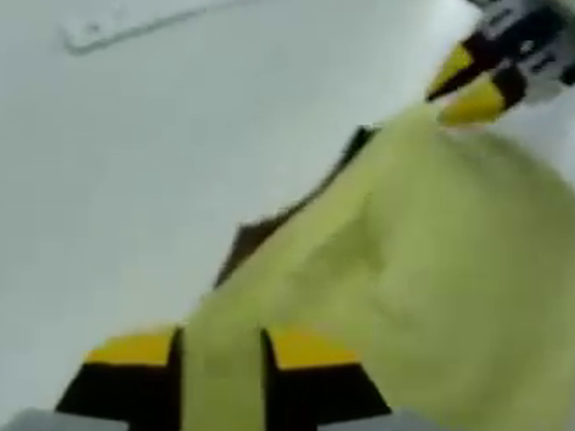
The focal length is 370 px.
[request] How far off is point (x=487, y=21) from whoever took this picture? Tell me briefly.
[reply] Looks like 0.228 m.
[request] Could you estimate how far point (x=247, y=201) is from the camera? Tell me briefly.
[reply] Roughly 0.200 m from the viewpoint.
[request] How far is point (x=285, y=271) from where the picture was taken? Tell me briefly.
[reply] Roughly 0.164 m.
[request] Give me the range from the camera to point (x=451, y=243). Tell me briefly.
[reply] 0.205 m.
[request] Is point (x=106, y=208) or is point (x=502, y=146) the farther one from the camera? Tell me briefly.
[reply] Point (x=502, y=146), by depth.
